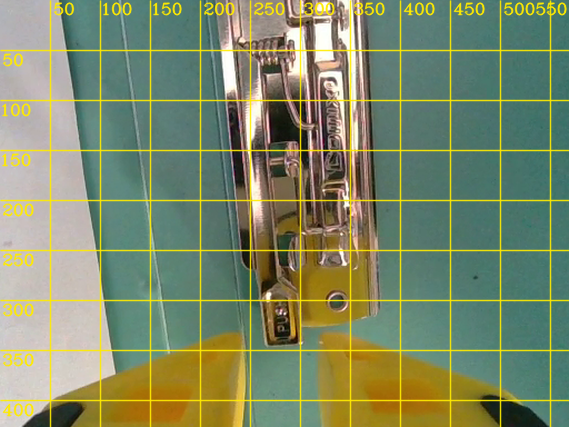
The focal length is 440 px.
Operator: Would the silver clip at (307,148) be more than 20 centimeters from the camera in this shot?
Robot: No
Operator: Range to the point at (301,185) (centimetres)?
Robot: 10.5 centimeters
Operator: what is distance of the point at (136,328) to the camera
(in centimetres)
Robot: 11.4 centimeters
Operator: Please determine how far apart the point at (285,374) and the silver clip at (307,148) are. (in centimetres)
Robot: 6.0 centimeters
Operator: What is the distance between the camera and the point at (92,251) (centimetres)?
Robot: 10.9 centimeters
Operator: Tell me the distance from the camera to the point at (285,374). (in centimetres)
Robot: 11.8 centimeters
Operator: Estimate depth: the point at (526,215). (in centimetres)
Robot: 11.4 centimeters
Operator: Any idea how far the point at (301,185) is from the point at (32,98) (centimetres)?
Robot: 6.8 centimeters
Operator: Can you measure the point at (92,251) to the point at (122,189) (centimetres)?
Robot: 1.8 centimeters
